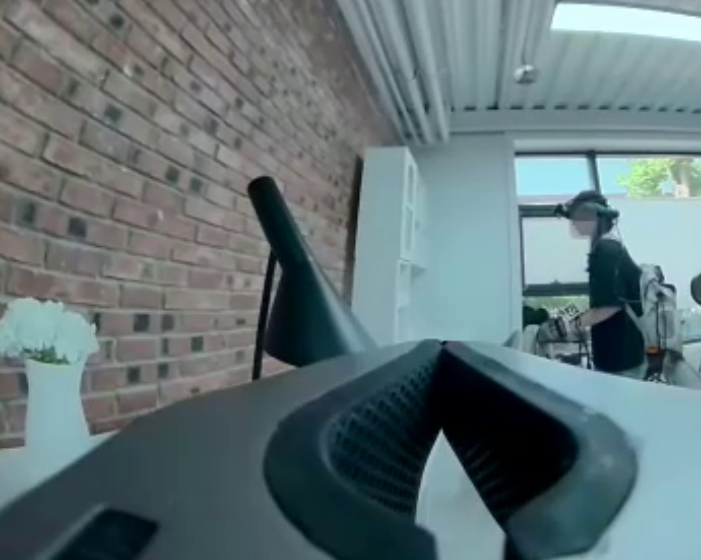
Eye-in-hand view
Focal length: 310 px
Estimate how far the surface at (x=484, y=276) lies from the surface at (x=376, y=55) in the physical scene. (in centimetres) Somewhere around 201.7 cm.
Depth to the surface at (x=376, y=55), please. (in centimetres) Approximately 158.0 cm.
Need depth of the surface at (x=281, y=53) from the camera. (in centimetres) I'd estimate 96.0 cm.
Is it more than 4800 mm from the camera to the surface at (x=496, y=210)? no
